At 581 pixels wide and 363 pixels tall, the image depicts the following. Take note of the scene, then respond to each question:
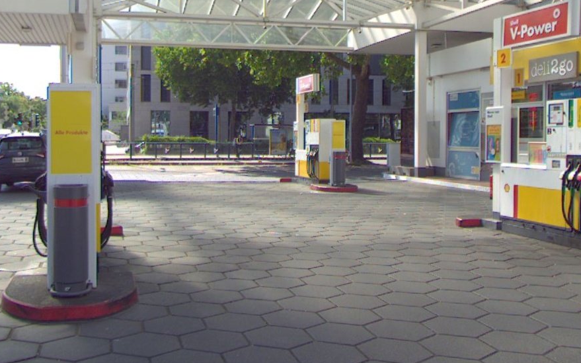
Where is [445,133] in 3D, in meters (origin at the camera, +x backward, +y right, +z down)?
(-22.45, 5.22, -1.57)

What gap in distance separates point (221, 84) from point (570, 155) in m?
59.7

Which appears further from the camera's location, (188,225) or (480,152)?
(480,152)

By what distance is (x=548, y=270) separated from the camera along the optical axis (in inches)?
291

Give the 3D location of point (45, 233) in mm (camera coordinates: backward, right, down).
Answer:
(-5601, -2160, 439)

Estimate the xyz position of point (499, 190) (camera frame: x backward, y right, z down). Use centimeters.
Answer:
(-1047, 324, 11)

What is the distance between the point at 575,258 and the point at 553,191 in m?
1.53

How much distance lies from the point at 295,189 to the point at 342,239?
6830mm

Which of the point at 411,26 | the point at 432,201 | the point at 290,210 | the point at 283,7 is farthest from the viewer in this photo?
the point at 283,7

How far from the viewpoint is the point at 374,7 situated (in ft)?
71.6

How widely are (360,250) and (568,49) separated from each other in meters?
10.6

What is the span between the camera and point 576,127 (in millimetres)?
8827

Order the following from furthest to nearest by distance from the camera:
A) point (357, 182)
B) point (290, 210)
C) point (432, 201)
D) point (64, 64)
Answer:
point (357, 182) > point (432, 201) > point (290, 210) > point (64, 64)

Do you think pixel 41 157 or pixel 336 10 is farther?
pixel 336 10

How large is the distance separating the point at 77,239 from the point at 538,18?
7.51 meters

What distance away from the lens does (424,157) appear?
2384 centimetres

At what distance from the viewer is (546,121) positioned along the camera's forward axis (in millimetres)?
9354

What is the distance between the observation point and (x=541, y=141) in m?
9.47

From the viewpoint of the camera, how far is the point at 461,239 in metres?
9.07

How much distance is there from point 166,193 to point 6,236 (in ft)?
20.3

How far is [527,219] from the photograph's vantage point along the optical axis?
386 inches

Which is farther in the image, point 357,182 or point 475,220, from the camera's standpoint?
point 357,182

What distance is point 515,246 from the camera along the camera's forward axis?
864cm
